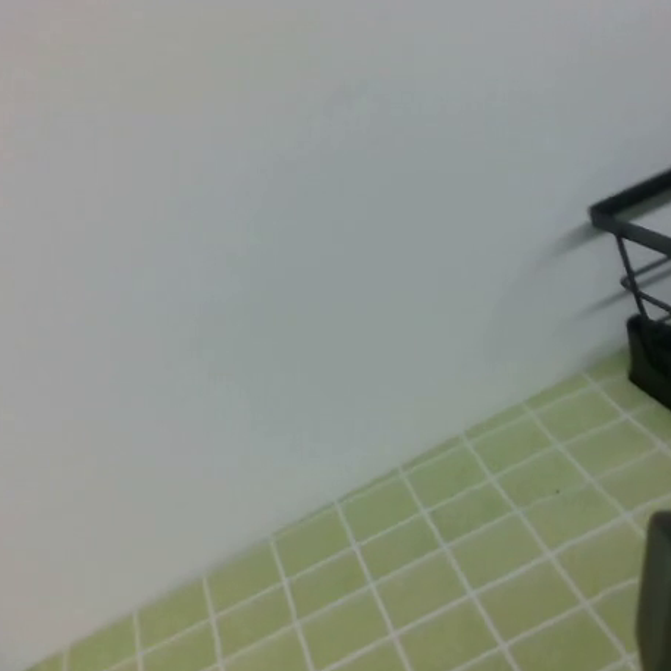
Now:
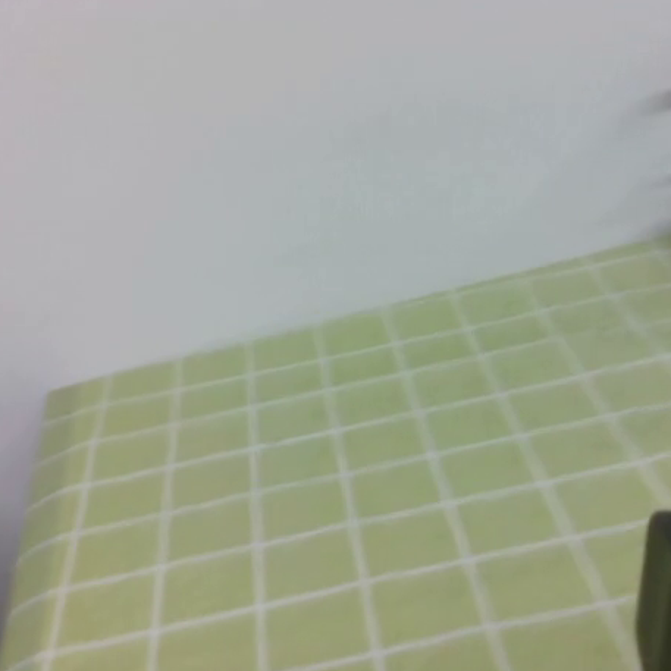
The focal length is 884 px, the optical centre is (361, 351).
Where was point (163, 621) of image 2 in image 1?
out of view
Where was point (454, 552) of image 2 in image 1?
out of view
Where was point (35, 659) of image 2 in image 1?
out of view
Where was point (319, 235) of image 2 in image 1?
[251, 465]
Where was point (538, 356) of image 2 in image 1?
[501, 536]
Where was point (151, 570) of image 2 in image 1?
out of view
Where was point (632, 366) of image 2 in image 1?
[597, 533]
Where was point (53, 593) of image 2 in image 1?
out of view
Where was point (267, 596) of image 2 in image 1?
out of view
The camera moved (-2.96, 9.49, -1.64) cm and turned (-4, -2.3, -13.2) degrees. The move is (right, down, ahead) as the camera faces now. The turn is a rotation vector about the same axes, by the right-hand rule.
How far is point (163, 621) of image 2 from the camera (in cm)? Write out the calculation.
In image 1: out of view, so can't triangulate
Depth by eye ≈ 44.3 cm
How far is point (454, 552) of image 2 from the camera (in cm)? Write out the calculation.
In image 1: out of view, so can't triangulate
Depth by eye ≈ 44.7 cm
